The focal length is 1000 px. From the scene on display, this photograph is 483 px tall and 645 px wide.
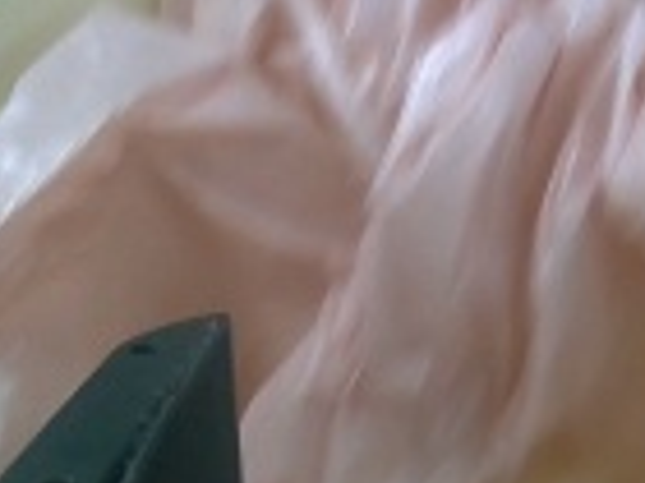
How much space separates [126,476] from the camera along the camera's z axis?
0.08 meters

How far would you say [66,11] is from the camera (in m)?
0.18

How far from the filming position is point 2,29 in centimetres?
17.9

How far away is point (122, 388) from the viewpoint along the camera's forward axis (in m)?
0.09

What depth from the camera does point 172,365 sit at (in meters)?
0.10
